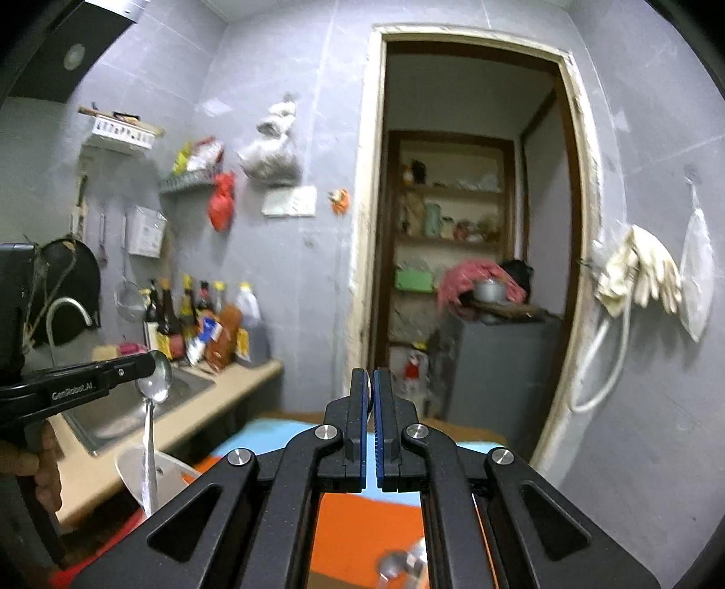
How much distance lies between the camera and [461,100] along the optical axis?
1617 mm

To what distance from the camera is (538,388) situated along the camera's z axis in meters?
1.080

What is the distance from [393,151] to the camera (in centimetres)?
186.8

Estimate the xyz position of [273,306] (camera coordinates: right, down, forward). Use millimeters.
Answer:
(-291, 2, 854)

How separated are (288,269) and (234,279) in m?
0.215

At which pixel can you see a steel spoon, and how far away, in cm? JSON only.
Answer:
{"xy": [150, 400], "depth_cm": 16.6}

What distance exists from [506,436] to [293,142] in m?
1.522

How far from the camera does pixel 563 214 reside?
3.502 ft

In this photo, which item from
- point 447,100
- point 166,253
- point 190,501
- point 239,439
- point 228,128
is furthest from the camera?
point 447,100

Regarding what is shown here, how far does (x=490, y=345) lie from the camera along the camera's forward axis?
1.081 meters

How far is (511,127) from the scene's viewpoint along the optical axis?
1578 millimetres

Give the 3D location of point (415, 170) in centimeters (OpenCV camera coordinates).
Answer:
(38.4, -101.8, 190.9)

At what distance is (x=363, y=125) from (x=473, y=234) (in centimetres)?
145.2

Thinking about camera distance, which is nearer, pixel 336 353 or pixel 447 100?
pixel 336 353

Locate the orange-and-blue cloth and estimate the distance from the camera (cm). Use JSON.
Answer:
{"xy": [362, 521], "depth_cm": 30.7}

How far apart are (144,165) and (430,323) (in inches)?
78.38

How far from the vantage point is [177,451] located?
409 mm

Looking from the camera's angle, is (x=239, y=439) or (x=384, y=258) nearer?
(x=239, y=439)

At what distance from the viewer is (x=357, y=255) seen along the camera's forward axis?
30.94 inches
